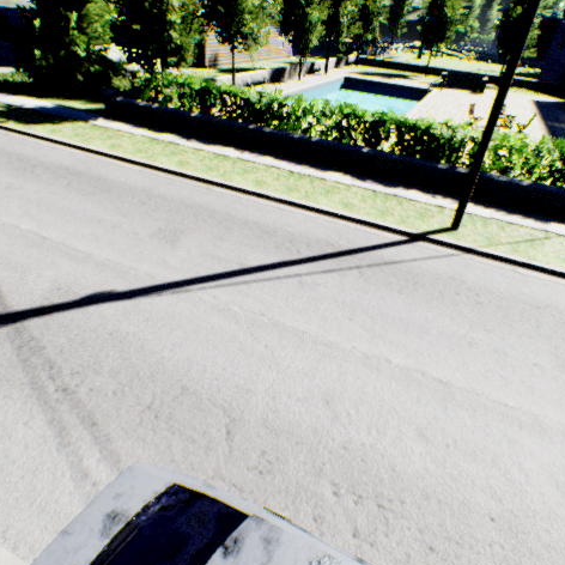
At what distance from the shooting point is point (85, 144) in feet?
42.1

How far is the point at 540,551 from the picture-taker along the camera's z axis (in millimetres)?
3753

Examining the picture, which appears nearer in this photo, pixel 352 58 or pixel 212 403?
pixel 212 403

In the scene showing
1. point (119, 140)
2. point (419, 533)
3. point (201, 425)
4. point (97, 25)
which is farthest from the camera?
point (97, 25)

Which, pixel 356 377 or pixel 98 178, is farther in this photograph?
pixel 98 178

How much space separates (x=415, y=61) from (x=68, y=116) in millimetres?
49089

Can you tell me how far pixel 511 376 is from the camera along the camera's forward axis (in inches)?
223

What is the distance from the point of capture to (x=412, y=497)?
4.15m

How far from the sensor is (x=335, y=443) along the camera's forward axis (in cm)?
463

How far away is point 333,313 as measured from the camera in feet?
21.8

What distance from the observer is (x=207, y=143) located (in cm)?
1389

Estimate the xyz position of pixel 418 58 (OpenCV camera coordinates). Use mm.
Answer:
(19341, -31731, 53264)

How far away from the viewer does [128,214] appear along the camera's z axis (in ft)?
30.2

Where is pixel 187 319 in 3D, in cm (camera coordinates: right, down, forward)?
(-153, 59, 634)

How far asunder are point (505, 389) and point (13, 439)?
6.40 metres

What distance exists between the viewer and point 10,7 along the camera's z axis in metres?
21.6

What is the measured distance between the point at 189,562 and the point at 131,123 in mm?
15966

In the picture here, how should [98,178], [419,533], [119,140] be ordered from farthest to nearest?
1. [119,140]
2. [98,178]
3. [419,533]

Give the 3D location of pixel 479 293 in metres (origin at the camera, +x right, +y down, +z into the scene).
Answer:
(3.92, 0.22, 7.40)

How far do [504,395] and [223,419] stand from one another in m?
3.97

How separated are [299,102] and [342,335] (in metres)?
9.62

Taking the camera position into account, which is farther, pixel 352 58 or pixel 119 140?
pixel 352 58

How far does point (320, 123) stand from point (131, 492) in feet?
40.7
